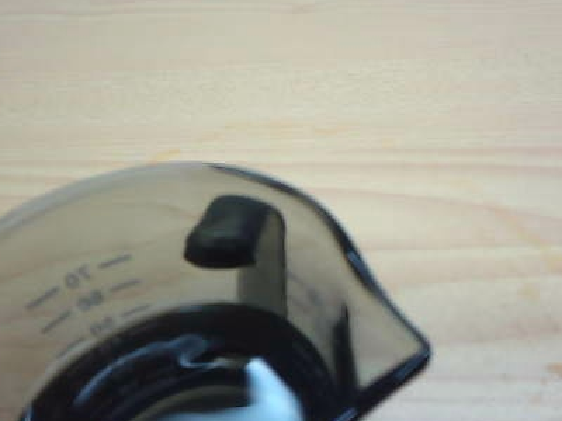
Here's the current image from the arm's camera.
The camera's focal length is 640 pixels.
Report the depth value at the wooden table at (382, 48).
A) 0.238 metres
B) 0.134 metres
A

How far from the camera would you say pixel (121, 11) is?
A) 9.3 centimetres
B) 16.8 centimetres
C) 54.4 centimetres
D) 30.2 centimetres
D

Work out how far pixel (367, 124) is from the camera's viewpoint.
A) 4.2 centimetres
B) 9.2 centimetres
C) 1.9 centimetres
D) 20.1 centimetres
D

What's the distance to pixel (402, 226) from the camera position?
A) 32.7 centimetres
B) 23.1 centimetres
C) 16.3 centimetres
C

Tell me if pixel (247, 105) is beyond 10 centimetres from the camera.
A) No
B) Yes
B

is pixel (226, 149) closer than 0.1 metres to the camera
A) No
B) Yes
A

